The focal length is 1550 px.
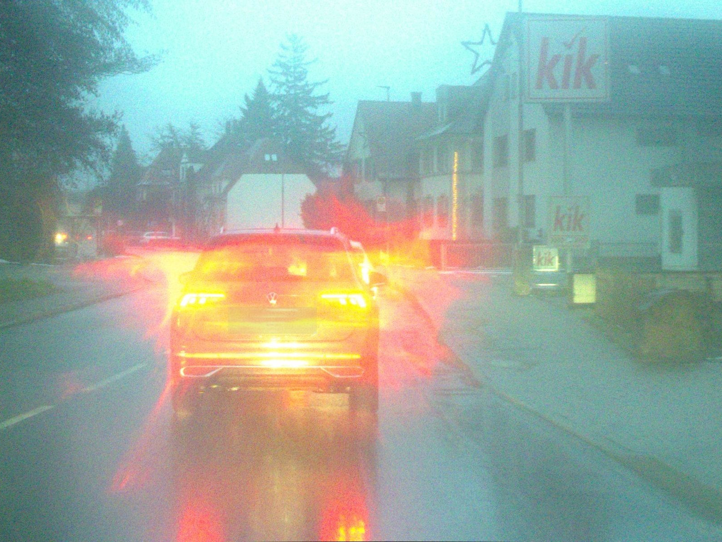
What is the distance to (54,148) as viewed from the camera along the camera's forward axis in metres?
33.5

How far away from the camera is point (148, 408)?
12.7 m

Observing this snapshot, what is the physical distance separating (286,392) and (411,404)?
101 cm

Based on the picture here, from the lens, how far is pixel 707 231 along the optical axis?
52933 millimetres

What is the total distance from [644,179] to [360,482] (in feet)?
174

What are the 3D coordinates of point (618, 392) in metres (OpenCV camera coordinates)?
(2.56, 1.19, 15.34)

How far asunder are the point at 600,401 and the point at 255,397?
11.5 ft

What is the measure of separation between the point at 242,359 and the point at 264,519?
1.29 m

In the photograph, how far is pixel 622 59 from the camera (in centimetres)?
3609

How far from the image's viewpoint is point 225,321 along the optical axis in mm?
12525

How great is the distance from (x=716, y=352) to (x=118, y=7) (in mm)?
15505

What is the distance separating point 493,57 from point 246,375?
25921 mm

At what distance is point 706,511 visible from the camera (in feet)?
28.8

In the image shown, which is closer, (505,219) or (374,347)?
(374,347)

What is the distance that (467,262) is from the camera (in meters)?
63.2

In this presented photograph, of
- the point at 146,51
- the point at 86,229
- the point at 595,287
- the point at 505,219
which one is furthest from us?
the point at 86,229

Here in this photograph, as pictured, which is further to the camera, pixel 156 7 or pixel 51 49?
pixel 156 7

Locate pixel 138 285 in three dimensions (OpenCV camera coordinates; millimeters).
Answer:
(-1795, 118, 12483)

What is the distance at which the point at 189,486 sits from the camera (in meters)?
12.5

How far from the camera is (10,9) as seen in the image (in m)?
25.0

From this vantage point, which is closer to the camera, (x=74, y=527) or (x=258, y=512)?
(x=74, y=527)

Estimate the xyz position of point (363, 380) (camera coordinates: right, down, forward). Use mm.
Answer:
(21, 875, 12521)

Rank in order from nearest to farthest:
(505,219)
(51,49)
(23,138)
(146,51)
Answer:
(51,49), (146,51), (23,138), (505,219)
